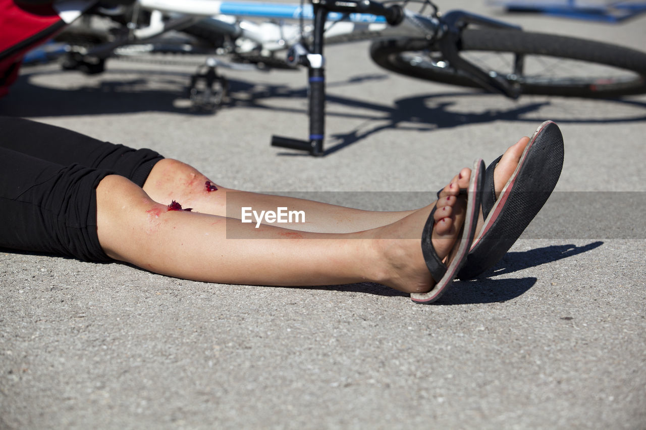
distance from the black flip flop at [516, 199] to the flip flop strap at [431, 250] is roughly 0.16 m
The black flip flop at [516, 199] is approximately 0.09 m in width.
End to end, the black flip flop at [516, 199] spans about 0.25 m.
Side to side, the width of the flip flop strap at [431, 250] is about 0.02 m.
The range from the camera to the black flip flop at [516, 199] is 1.25 m.
